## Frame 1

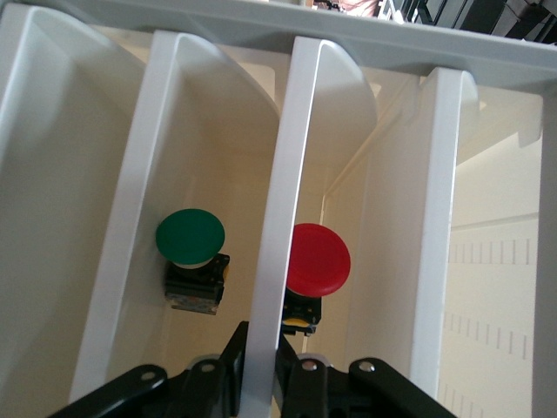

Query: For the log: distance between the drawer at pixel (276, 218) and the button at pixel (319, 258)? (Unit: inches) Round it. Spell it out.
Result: two inches
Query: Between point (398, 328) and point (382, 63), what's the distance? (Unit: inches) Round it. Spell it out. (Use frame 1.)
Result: five inches
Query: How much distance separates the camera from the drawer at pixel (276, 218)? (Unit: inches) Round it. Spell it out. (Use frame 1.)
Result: five inches
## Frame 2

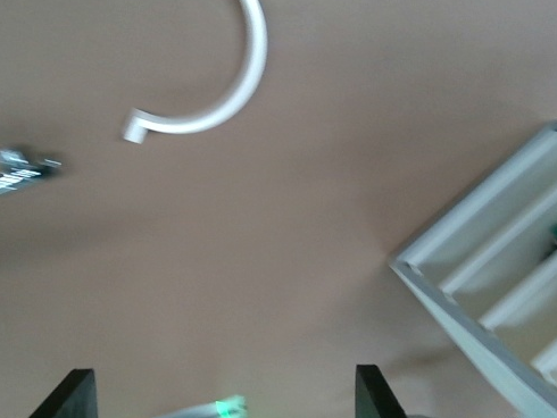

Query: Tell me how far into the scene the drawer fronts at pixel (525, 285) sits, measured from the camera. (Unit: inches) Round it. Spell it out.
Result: eighteen inches
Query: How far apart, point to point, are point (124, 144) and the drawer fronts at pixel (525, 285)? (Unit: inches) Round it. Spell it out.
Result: seventeen inches
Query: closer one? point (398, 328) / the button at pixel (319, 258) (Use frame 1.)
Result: point (398, 328)
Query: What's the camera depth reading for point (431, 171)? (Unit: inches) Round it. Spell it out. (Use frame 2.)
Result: twenty-two inches
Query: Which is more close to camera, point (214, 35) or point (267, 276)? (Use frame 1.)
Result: point (267, 276)
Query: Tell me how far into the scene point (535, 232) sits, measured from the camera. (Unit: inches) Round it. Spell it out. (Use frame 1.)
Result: seven inches
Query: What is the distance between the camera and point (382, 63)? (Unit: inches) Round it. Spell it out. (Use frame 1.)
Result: six inches
